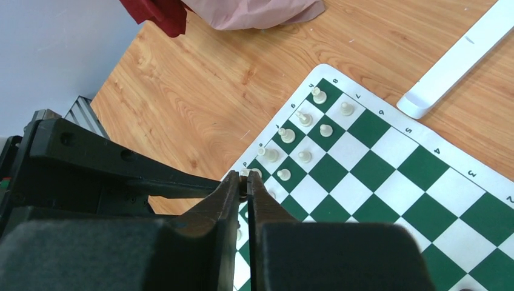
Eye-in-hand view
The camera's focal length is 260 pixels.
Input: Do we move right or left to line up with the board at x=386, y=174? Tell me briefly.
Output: The board is positioned to the gripper's right.
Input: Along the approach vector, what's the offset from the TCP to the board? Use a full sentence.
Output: In the pointing direction, the distance still to close between the jaws and the board is 8.7 centimeters.
